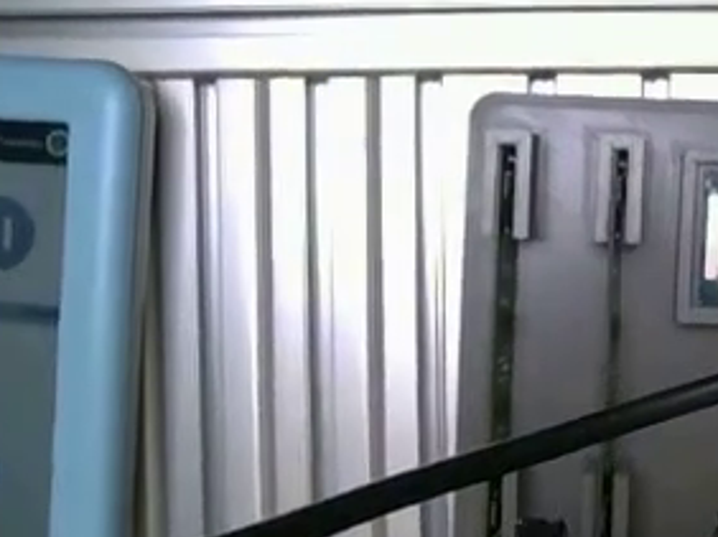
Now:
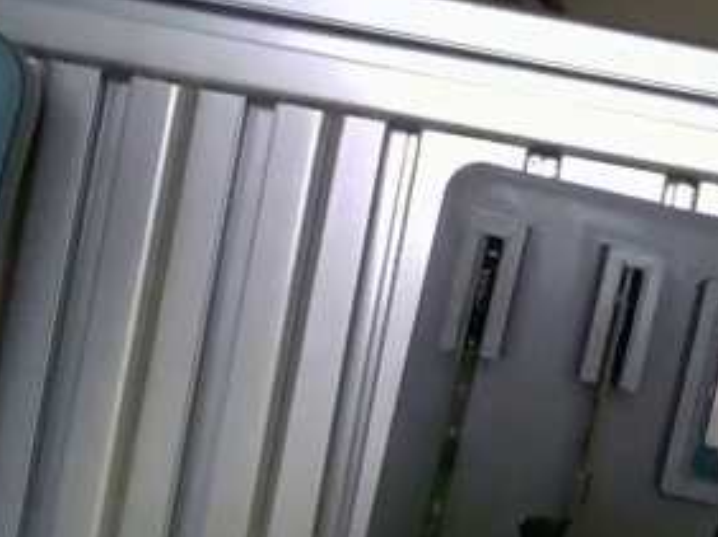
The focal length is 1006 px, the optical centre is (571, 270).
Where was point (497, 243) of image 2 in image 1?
[511, 149]
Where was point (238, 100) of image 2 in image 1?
[299, 82]
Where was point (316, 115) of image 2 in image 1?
[360, 81]
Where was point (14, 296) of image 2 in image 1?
[163, 263]
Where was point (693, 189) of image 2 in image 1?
[666, 81]
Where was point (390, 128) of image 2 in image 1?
[419, 80]
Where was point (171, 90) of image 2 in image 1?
[248, 84]
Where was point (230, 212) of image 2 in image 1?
[309, 169]
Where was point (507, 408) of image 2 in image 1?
[547, 279]
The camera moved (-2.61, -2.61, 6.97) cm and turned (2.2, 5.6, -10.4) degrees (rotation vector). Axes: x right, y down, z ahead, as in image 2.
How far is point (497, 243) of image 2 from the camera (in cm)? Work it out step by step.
Match in image 1: (511, 149)
Lens distortion: small
With the camera's turn undone = (511, 149) rotated by (-2.2, -5.6, 10.4) degrees = (432, 169)
Disparity in y = 169 - 243 = -74 px
Pixels from centre = 169 - 270 = -101 px
Depth = (focal length * move down - pixels from centre * move ahead) / disparity = (1006 * (-2.61) - (-101) * 6.97) / (-74) = (-2625.66 - (-703.97)) / (-74) = -1921.69 / (-74) = 26.0 cm
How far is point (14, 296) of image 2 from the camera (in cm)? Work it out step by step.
Match in image 1: (163, 263)
Lens distortion: small
With the camera's turn undone = (163, 263) rotated by (-2.2, -5.6, 10.4) degrees = (49, 216)
Disparity in y = 216 - 296 = -80 px
Pixels from centre = 216 - 270 = -54 px
Depth = (focal length * move down - pixels from centre * move ahead) / disparity = (1006 * (-2.61) - (-54) * 6.97) / (-80) = (-2625.66 - (-376.38)) / (-80) = -2249.28 / (-80) = 28.1 cm
